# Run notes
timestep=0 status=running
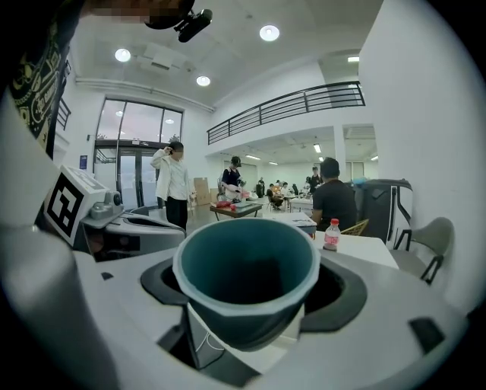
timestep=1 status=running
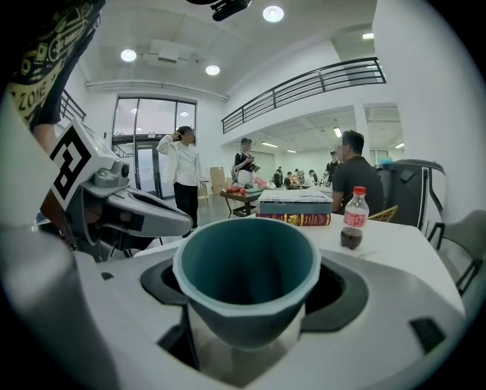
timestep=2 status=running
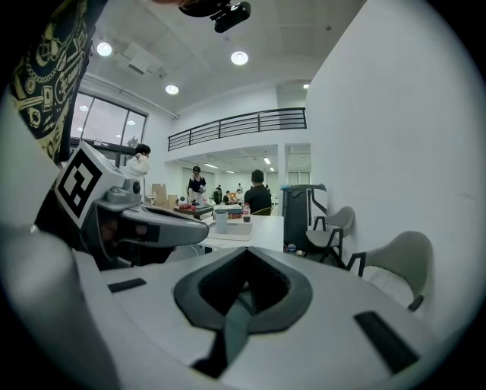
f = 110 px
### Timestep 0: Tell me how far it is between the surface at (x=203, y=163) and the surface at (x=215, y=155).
It comes to 0.75 m.

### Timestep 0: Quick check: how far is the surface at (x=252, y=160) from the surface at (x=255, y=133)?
They're about 3.35 m apart.

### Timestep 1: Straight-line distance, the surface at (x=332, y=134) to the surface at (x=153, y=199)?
approx 5.35 m

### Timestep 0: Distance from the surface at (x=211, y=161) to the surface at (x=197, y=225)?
Estimated: 3.93 m.

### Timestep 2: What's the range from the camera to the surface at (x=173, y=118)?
I'd say 4.94 m.

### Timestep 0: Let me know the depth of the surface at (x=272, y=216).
0.64 m, roughly.

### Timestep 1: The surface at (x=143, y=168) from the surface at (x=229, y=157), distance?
Roughly 4.01 m.

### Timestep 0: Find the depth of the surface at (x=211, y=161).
It's 5.83 m away.

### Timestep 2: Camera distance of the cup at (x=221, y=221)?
Estimated at 0.68 m.

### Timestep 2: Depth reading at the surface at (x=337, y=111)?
Roughly 1.17 m from the viewpoint.

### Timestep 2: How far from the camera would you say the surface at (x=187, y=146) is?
Close to 4.54 m.

